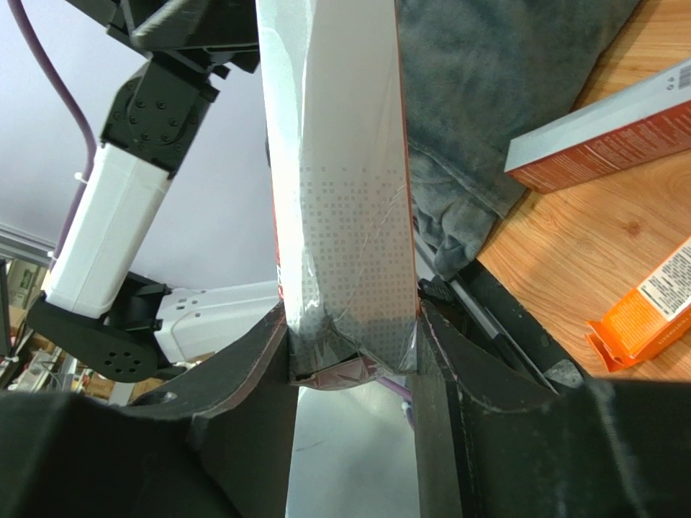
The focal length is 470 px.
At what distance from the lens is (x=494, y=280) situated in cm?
53.1

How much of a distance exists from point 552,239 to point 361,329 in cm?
39.7

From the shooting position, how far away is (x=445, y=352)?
0.098m

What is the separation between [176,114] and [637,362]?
0.365 metres

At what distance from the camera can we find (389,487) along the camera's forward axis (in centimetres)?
52.6

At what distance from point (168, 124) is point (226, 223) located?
462mm

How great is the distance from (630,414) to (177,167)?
13.97 inches

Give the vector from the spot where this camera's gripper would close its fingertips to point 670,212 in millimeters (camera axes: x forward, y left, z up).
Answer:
(210, -255, 53)

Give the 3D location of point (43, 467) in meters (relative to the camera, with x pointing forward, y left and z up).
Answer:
(0.034, 0.022, -0.015)

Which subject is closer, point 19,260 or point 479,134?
point 479,134

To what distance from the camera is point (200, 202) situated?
2.477 ft

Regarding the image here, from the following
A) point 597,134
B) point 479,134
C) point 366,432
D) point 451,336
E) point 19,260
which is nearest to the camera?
point 451,336

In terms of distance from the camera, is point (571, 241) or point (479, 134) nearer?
point (571, 241)

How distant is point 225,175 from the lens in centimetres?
74.0

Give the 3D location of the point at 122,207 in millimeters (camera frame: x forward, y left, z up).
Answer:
(365, 175, 40)

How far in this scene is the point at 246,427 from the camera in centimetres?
7.8

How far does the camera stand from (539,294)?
1.479 feet

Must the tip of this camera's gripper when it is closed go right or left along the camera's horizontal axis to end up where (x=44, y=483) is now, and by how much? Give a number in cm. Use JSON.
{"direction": "left", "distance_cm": 2.4}

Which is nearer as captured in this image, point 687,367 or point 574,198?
point 687,367

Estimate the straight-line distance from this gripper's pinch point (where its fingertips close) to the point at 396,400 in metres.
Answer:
0.464

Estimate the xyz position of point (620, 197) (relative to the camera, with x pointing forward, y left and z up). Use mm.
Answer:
(408, -246, 55)

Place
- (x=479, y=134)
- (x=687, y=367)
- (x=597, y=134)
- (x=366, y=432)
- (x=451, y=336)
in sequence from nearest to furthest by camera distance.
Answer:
(x=451, y=336)
(x=687, y=367)
(x=597, y=134)
(x=479, y=134)
(x=366, y=432)

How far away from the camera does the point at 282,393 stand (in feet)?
0.360

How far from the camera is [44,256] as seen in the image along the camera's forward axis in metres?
0.729

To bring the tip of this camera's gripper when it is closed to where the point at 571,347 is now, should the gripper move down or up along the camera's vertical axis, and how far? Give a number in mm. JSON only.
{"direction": "down", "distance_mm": 60}

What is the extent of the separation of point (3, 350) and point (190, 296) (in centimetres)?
45.3

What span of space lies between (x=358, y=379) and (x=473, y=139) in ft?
1.345
